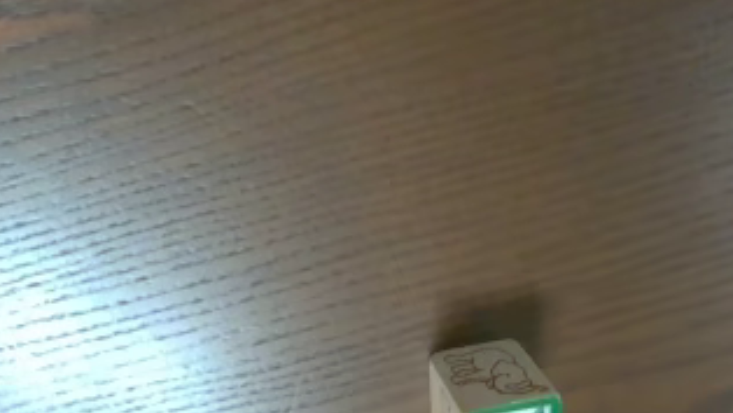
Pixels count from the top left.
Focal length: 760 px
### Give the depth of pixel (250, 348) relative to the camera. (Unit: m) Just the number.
0.237

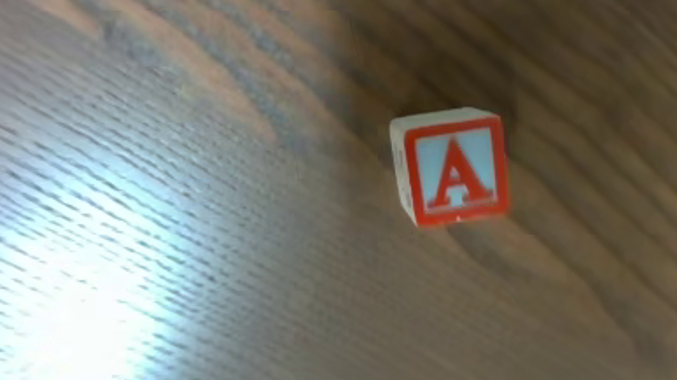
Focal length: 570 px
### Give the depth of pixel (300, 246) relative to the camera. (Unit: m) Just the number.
0.198

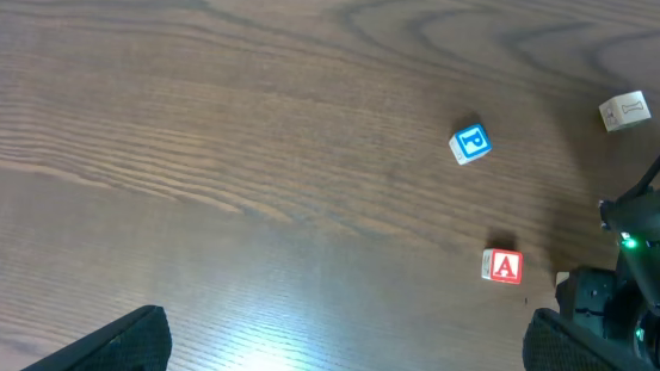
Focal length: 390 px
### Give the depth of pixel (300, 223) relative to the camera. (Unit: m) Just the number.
0.427

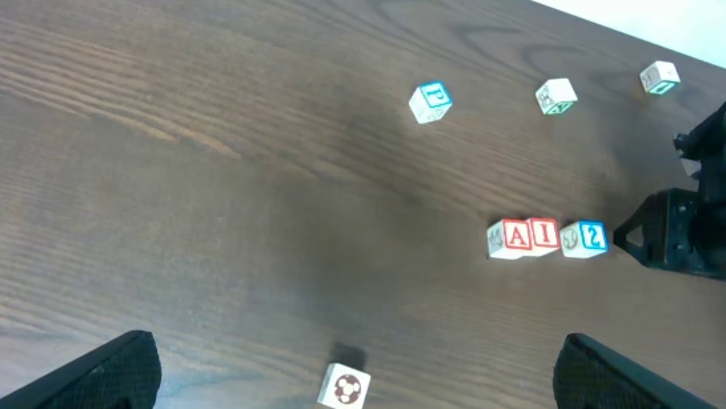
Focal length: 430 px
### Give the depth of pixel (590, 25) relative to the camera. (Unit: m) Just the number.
0.603

